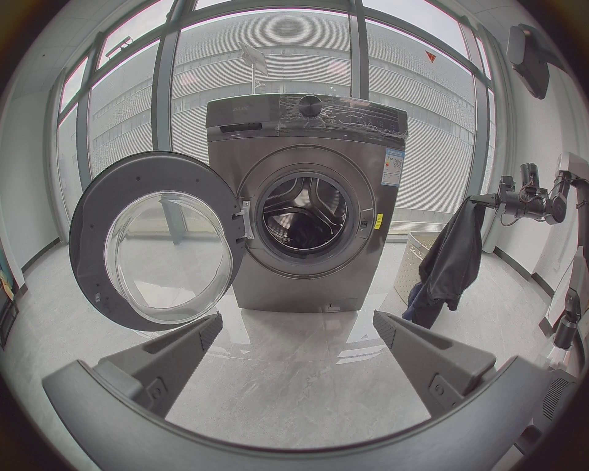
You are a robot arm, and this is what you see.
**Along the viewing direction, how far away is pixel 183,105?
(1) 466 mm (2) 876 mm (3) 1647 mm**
(2) 876 mm

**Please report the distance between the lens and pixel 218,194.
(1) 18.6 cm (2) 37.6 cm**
(2) 37.6 cm

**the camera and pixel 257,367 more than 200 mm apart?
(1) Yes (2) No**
(1) Yes

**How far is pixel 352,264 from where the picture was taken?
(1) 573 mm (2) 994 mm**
(1) 573 mm

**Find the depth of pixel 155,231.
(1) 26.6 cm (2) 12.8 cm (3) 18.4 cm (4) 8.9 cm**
(1) 26.6 cm

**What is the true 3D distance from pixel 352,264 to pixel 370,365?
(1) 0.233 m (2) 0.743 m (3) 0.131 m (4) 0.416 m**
(4) 0.416 m

